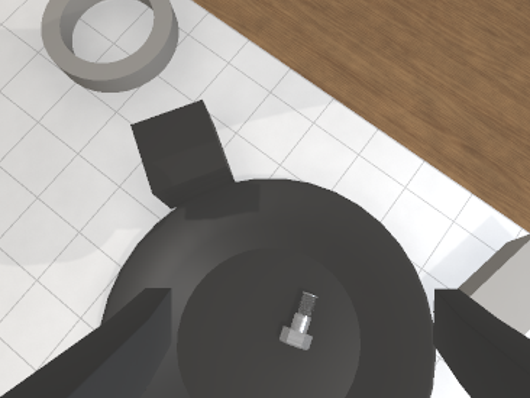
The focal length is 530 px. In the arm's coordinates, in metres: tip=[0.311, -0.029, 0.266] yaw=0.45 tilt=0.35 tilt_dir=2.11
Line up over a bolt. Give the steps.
Bolt: pixel (300, 324)
Where the gripper would land: (303, 316)
Gap right in the picture ≈ -0.002 m
Gap up in the picture ≈ -0.006 m
Picture right, in the arm's axes = (cos(yaw), sin(yaw)) = (cos(0.45), sin(0.45)) = (0.900, 0.435)
Picture up, in the arm's axes = (-sin(yaw), cos(yaw)) = (-0.435, 0.900)
Move = gap right * picture right + gap up * picture up = -0.002 * (0.900, 0.435) + (-0.006) * (-0.435, 0.900) = (0.001, -0.006) m
Goal = tip + move = (0.311, -0.029) + (0.001, -0.006) = (0.312, -0.035) m
Length of the move = sqrt(0.001^2 + (-0.006)^2) = 0.006 m
Lined up before moving (within 0.02 m)? 0.006 < 0.02, so yes
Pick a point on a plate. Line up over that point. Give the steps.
Plate: pixel (257, 290)
Where the gripper would land: (303, 316)
Gap right in the picture ≈ -0.034 m
Gap up in the picture ≈ 0.019 m
Picture right, in the arm's axes = (cos(yaw), sin(yaw)) = (cos(0.45), sin(0.45)) = (0.900, 0.435)
Picture up, in the arm's axes = (-sin(yaw), cos(yaw)) = (-0.435, 0.900)
Move = gap right * picture right + gap up * picture up = -0.034 * (0.900, 0.435) + 0.019 * (-0.435, 0.900) = (-0.039, 0.002) m
Goal = tip + move = (0.311, -0.029) + (-0.039, 0.002) = (0.272, -0.027) m
Length of the move = sqrt((-0.039)^2 + 0.002^2) = 0.039 m
Lined up before moving (within 0.02 m)? 0.039 >= 0.02, so no
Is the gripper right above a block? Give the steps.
Block: pixel (181, 154)
Where the gripper would land: (303, 316)
Gap right in the picture ≈ -0.085 m
Gap up in the picture ≈ 0.108 m
Picture right, in the arm's axes = (cos(yaw), sin(yaw)) = (cos(0.45), sin(0.45)) = (0.900, 0.435)
Picture up, in the arm's axes = (-sin(yaw), cos(yaw)) = (-0.435, 0.900)
Move = gap right * picture right + gap up * picture up = -0.085 * (0.900, 0.435) + 0.108 * (-0.435, 0.900) = (-0.123, 0.060) m
Goal = tip + move = (0.311, -0.029) + (-0.123, 0.060) = (0.188, 0.031) m
Length of the move = sqrt((-0.123)^2 + 0.060^2) = 0.137 m
Lined up (within 0.02 m)? 0.137 >= 0.02, so no
